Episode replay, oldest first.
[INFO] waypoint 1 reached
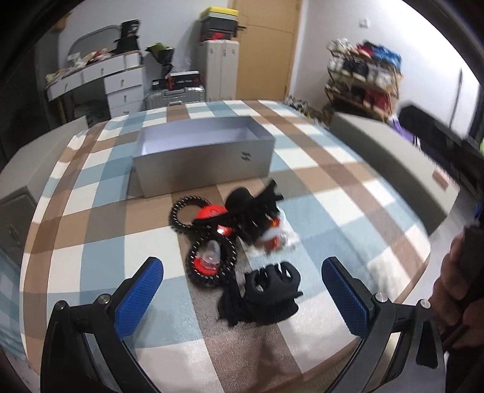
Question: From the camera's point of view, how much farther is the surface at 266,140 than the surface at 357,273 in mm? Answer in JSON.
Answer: {"result_mm": 56}

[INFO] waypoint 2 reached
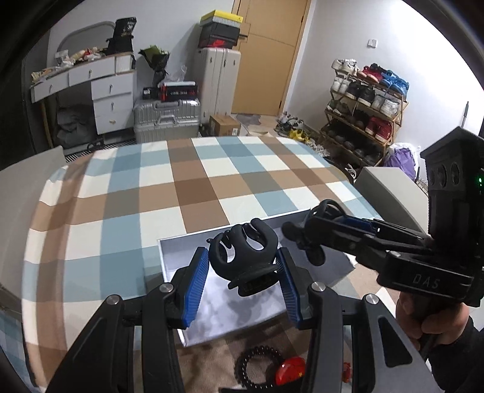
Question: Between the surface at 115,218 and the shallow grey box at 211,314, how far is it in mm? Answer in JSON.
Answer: {"result_mm": 197}

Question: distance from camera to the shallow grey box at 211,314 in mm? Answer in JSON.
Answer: {"result_mm": 168}

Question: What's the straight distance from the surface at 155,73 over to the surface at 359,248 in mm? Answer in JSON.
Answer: {"result_mm": 1846}

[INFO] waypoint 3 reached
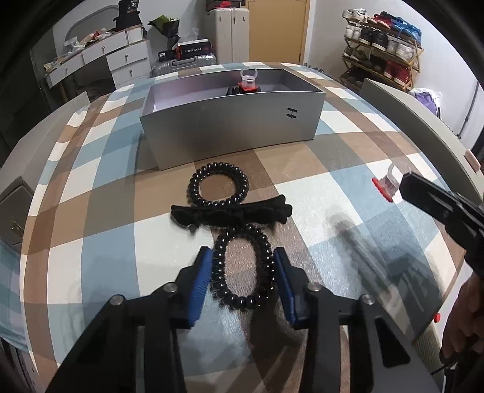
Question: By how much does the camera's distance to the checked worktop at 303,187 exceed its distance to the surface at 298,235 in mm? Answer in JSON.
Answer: {"result_mm": 27}

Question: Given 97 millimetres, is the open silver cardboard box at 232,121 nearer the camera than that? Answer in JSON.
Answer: {"result": false}

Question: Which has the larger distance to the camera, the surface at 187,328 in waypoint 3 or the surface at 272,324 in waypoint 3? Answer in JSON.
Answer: {"result": "surface at 272,324 in waypoint 3"}

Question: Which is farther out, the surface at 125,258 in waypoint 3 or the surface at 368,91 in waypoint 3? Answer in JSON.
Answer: {"result": "surface at 368,91 in waypoint 3"}

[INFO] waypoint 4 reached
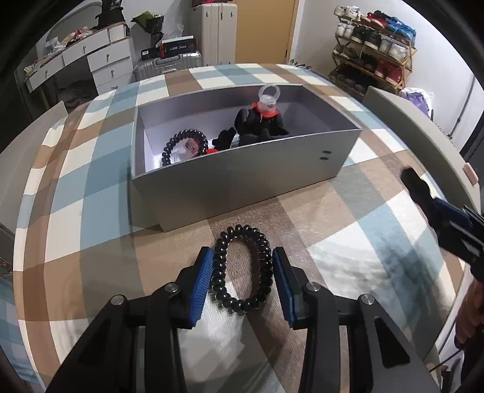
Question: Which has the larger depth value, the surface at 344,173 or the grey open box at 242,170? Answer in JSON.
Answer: {"result": "surface at 344,173"}

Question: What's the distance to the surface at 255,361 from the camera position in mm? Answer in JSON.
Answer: {"result_mm": 93}

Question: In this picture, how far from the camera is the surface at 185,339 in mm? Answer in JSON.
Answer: {"result_mm": 98}

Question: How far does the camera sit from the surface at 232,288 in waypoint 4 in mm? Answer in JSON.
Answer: {"result_mm": 121}

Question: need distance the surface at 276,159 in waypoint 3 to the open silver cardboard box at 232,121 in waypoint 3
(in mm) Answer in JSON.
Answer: {"result_mm": 59}

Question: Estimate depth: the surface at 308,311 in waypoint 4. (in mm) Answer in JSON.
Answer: {"result_mm": 66}

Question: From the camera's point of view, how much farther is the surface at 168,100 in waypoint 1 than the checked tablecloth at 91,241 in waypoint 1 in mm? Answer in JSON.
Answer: {"result_mm": 980}

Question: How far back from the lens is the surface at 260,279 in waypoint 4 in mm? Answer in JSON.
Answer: {"result_mm": 119}

